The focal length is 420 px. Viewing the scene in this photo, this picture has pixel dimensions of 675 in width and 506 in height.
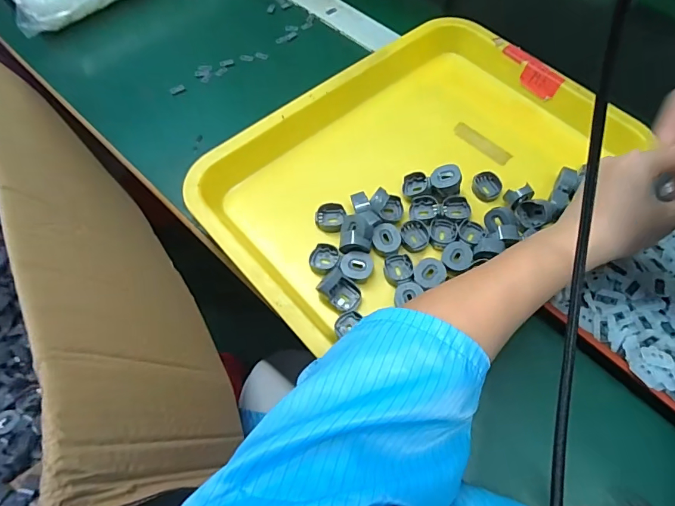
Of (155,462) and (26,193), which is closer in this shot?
(155,462)

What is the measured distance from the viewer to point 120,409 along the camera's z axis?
0.299 meters

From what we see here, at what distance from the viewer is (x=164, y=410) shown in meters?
0.336

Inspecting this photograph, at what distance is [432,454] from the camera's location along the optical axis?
0.251m

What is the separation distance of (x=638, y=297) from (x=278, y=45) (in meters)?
0.480

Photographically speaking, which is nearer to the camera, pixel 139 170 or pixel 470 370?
pixel 470 370

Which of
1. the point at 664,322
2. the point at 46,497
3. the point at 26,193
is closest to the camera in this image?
the point at 46,497

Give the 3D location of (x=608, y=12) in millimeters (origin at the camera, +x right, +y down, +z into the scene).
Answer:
(517, -459, 735)

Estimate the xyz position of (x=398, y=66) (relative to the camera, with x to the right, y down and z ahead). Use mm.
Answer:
(69, -203, 449)

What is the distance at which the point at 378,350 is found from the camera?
249mm

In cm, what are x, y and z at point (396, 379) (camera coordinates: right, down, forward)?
(3.4, 7.0, 23.4)

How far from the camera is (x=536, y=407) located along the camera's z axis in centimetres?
33.1

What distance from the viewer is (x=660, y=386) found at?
11.43 inches

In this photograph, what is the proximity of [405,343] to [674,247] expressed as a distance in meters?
0.281

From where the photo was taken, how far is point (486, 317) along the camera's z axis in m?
0.254

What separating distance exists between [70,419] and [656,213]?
39.0cm

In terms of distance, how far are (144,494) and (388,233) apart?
25.2 centimetres

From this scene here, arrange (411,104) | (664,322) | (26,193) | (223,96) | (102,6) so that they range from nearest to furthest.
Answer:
(664,322) → (26,193) → (411,104) → (223,96) → (102,6)

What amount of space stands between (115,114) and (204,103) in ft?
0.295

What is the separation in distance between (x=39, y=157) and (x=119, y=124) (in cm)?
7.8

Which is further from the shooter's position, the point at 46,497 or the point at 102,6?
the point at 102,6

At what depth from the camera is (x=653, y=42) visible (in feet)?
2.362

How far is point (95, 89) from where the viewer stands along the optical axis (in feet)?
1.642
